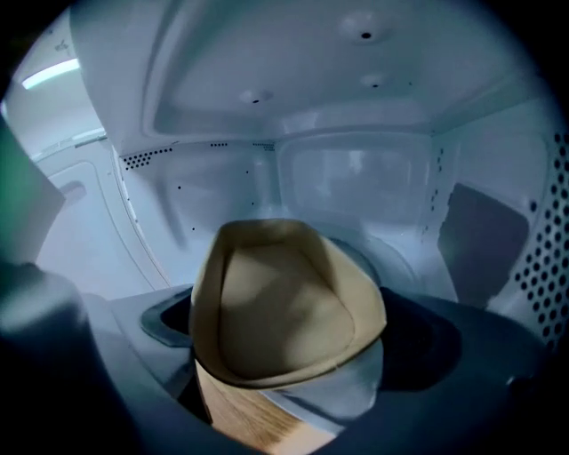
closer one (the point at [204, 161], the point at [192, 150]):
The point at [192, 150]
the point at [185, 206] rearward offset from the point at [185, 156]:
0.025 m
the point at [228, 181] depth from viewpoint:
0.243 m
